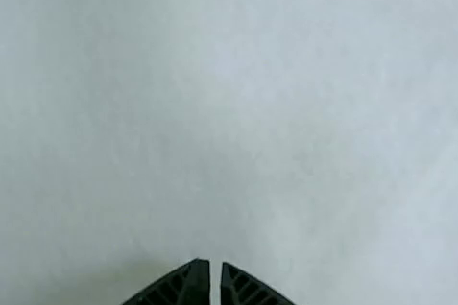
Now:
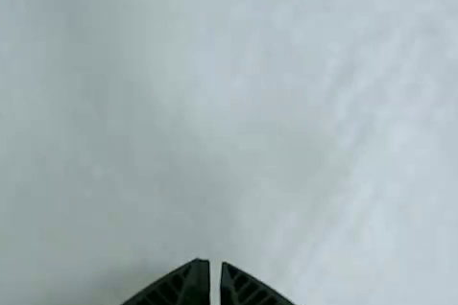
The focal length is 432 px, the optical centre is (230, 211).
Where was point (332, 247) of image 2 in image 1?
[377, 259]
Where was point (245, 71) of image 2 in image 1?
[320, 60]
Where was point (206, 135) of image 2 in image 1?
[267, 119]
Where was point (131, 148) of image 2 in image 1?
[185, 117]
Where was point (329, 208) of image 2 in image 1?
[382, 218]
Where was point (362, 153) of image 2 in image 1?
[425, 168]
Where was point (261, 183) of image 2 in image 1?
[315, 179]
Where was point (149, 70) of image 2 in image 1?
[219, 40]
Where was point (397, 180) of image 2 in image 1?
[457, 203]
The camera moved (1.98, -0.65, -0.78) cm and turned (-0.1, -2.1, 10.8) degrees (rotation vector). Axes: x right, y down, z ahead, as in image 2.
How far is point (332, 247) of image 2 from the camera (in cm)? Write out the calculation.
In image 1: (377, 259)
Lens distortion: small
With the camera's turn undone = (377, 259) rotated by (0.1, 2.1, -10.8) degrees = (401, 229)
Disparity in x = 401 - 332 = 69 px
Pixels from centre = 401 - 230 = 171 px
Depth = (focal length · move right - pixels from centre · move ahead) / disparity = (432 · 1.98 - 171 · (-0.78)) / 69 = (855.36 - (-133.38)) / 69 = 988.74 / 69 = 14.3 cm
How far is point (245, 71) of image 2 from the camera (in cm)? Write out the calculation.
In image 1: (320, 60)
Lens distortion: small
With the camera's turn undone = (320, 60) rotated by (0.1, 2.1, -10.8) degrees = (306, 42)
Disparity in x = 306 - 245 = 61 px
Pixels from centre = 306 - 230 = 76 px
Depth = (focal length · move right - pixels from centre · move ahead) / disparity = (432 · 1.98 - 76 · (-0.78)) / 61 = (855.36 - (-59.28)) / 61 = 914.64 / 61 = 15.0 cm
